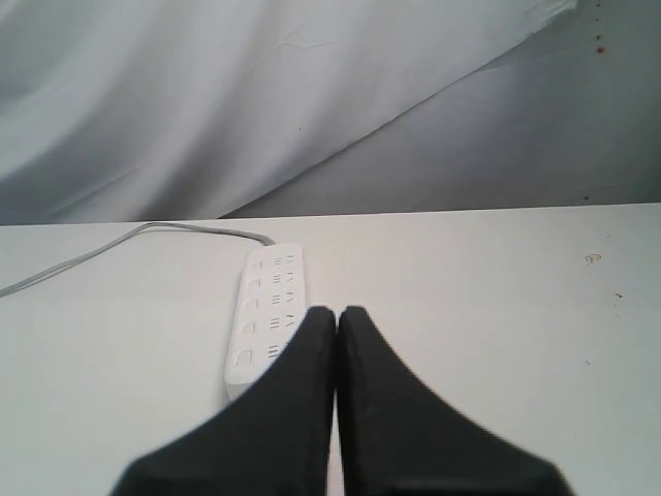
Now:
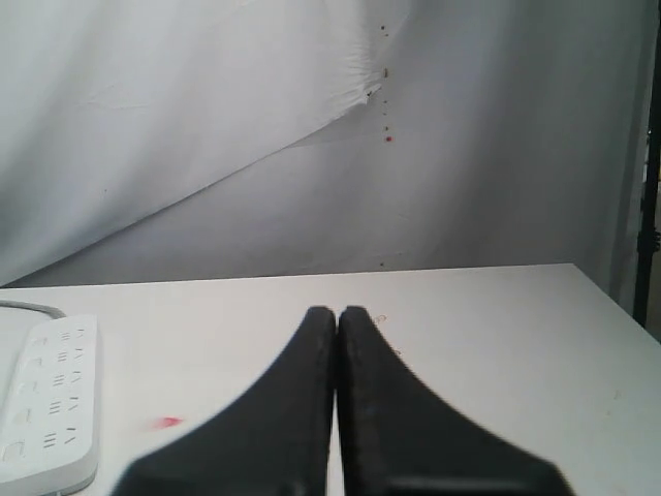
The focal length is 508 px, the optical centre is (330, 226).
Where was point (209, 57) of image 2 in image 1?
out of view
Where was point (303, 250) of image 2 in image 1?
[492, 183]
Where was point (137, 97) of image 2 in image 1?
[325, 34]
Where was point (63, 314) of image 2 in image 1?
[273, 242]
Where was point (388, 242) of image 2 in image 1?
[596, 172]
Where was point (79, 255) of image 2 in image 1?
[278, 190]
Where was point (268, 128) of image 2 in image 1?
[456, 52]
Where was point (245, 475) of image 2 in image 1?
on the gripper
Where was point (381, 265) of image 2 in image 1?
[586, 198]
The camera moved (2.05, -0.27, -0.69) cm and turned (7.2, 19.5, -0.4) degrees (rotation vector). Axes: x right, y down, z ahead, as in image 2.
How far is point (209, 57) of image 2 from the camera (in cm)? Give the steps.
Same point in image 1: out of view, so can't triangulate
Depth by eye ≈ 88.6 cm
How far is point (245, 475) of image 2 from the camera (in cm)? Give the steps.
Same point in image 1: it moves with the camera, so can't triangulate
Depth by eye ≈ 5.2 cm
